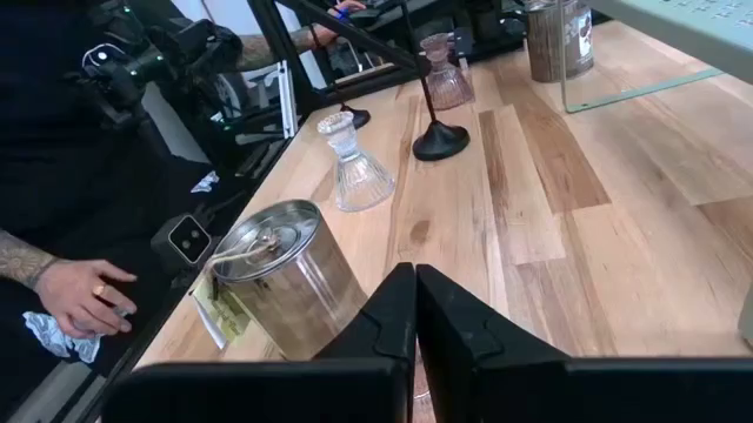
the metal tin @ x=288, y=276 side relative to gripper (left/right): left
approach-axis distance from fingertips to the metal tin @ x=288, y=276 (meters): 0.10
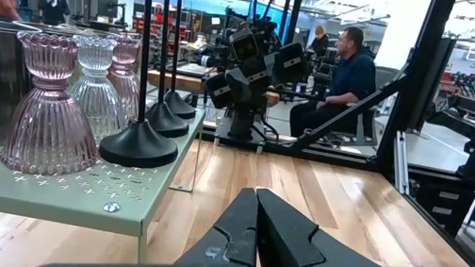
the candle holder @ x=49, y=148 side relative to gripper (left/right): left
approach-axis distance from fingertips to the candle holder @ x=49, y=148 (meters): 0.11
